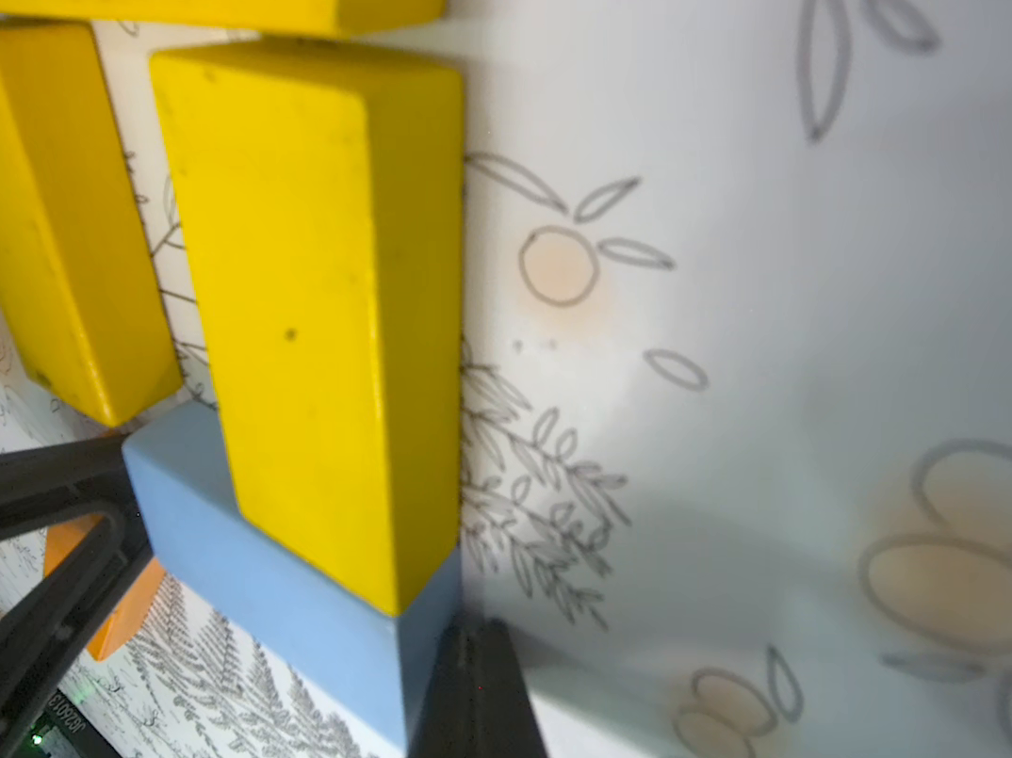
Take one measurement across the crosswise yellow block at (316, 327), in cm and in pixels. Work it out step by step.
Real span ≈ 3.0 cm
Edge pixels: (204, 327), (459, 327)
Span in pixels = 459 - 204 = 255 px
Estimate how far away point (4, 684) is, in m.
0.106
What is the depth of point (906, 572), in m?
0.055
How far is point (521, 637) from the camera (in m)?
0.089
